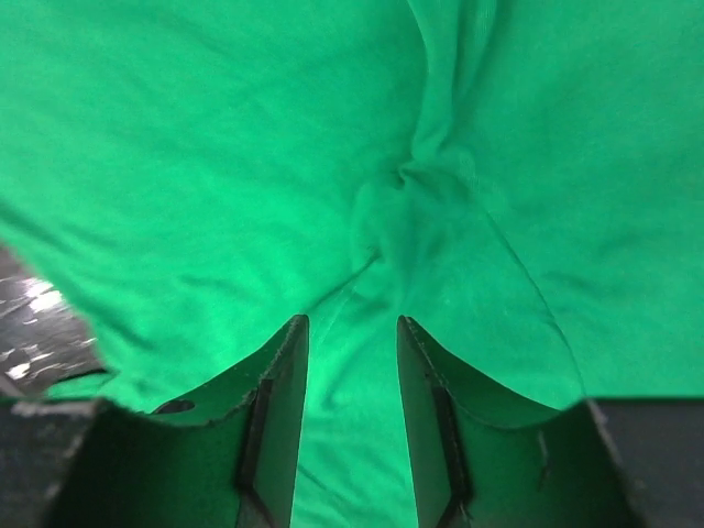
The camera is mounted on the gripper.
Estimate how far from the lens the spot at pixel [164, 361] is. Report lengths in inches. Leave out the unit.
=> 9.4
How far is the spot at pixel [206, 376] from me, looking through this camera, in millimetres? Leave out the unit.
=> 245
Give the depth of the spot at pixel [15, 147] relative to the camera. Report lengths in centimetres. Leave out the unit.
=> 18.9
